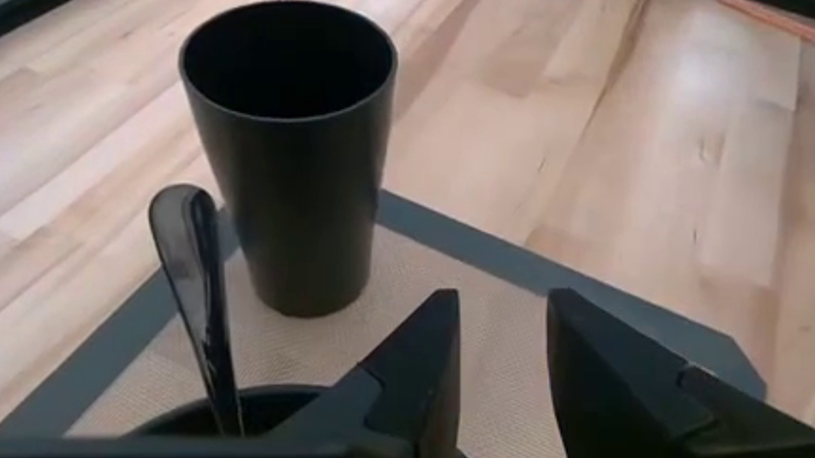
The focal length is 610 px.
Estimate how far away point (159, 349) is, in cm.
28.0
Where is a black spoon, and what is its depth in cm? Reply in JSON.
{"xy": [197, 302], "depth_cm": 18.4}
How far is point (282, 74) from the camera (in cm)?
26.2
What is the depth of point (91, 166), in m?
0.35
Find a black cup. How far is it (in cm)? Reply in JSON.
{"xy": [291, 153], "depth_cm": 21.0}
